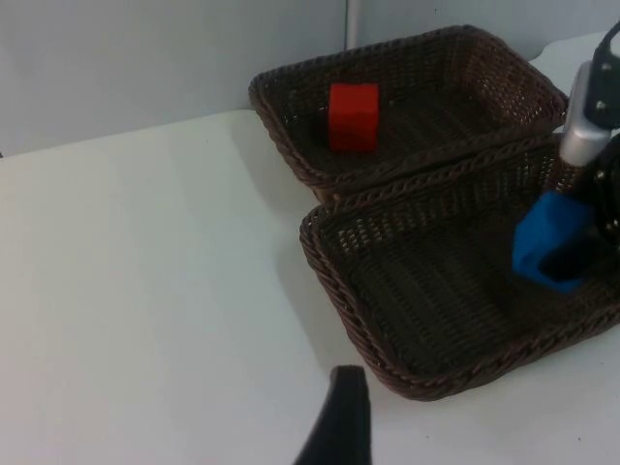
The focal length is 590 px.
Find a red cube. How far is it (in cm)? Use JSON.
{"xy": [354, 116], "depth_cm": 58.5}
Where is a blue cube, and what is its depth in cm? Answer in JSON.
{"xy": [549, 250], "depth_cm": 44.5}
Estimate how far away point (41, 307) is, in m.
0.519
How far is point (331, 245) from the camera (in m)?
0.512
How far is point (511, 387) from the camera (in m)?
0.466
